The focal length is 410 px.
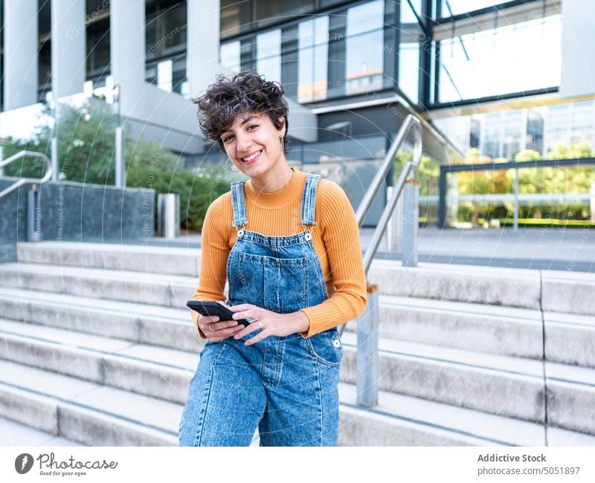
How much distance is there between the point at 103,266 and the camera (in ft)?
7.87

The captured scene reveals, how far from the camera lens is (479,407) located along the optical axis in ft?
4.09

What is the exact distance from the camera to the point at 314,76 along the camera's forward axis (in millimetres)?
1340

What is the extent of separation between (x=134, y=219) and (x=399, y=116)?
261 cm

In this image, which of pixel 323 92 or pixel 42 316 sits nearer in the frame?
pixel 323 92

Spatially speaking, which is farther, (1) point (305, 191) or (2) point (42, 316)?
(2) point (42, 316)

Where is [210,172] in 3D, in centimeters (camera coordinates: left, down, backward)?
(88, -70, -411)

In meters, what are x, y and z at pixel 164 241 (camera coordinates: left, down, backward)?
(1.05, 0.00, -3.22)

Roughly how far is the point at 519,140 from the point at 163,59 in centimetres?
183

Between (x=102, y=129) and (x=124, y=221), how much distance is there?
0.82 m

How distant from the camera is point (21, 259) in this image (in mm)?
2812

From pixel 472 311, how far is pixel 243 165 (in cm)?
109

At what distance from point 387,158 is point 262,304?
0.90m

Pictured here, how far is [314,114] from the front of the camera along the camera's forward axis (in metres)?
1.95

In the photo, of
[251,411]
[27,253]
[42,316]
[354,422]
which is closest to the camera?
[251,411]

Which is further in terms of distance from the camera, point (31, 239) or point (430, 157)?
point (31, 239)

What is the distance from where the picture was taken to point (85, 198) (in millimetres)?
3115

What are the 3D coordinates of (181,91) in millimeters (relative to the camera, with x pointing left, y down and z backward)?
(669, -866, -2348)

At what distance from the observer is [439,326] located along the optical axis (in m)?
1.49

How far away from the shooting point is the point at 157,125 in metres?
5.57

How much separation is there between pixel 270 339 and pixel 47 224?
2928 millimetres

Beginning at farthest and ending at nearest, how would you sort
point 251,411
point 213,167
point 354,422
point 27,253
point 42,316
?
point 213,167, point 27,253, point 42,316, point 354,422, point 251,411

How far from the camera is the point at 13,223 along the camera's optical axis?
9.65 ft
